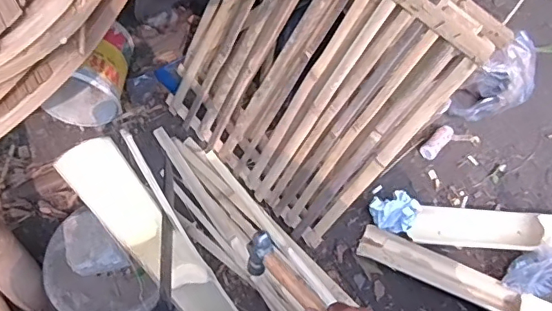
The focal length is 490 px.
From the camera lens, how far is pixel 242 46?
995mm

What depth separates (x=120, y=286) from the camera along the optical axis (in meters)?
0.91

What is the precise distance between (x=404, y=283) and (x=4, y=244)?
70.3 centimetres

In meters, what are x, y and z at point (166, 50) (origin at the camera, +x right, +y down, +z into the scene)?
(-0.273, -0.261, 1.233)

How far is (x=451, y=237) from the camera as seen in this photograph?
100.3cm

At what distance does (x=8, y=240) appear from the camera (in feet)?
2.55

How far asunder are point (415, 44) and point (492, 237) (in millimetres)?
458

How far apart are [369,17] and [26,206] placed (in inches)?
30.45

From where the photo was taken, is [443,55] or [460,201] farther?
[460,201]

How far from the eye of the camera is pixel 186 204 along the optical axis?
1.02 metres

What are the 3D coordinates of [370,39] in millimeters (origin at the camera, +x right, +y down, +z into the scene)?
(160, -197, 838)

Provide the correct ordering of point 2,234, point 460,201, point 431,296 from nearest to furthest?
point 2,234, point 431,296, point 460,201

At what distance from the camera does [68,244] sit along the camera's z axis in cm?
86.3

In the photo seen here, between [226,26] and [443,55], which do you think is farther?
[226,26]

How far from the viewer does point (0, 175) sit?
3.450ft

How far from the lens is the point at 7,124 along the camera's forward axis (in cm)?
37.2

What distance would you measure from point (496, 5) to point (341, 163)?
0.76 m

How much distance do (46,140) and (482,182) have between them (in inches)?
37.72

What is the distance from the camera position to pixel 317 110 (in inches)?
35.84

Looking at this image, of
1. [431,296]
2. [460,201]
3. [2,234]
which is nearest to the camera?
[2,234]

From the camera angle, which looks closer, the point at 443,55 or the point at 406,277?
the point at 443,55

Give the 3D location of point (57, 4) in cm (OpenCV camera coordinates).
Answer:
(-14.8, -10.3, 33.7)

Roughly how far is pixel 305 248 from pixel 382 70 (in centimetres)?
37.9
